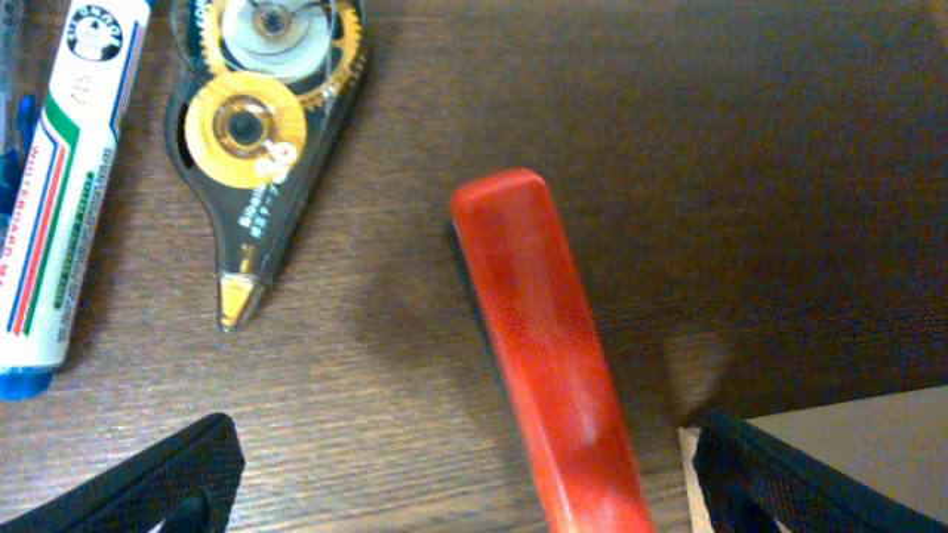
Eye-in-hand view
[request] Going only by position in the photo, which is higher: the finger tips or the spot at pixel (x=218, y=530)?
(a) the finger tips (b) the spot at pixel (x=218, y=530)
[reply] (a)
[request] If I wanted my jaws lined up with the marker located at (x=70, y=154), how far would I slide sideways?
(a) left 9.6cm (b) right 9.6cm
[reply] (a)
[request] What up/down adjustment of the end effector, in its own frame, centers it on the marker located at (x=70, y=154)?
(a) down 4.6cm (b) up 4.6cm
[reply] (b)
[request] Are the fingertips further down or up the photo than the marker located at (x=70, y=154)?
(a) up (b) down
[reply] (b)
